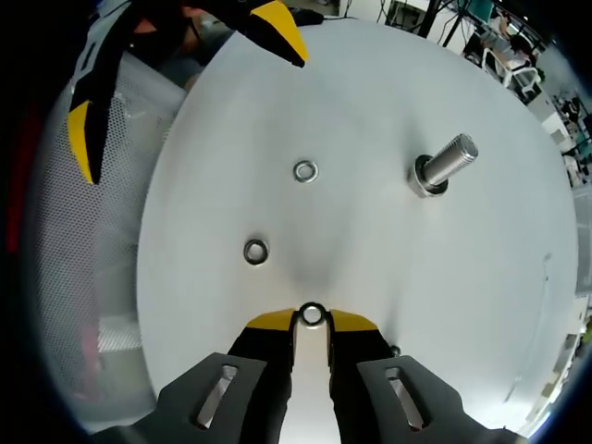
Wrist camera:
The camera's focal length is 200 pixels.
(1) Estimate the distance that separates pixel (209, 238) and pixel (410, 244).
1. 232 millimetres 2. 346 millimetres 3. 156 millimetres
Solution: 3
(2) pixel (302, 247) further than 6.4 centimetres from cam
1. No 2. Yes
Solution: 2
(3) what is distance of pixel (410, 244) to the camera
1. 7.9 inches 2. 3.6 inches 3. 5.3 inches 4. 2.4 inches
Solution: 3
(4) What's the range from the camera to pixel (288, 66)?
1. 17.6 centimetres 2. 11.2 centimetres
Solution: 1
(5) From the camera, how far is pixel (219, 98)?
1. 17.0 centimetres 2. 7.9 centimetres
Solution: 1
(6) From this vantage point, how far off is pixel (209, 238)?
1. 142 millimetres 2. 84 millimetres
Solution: 1
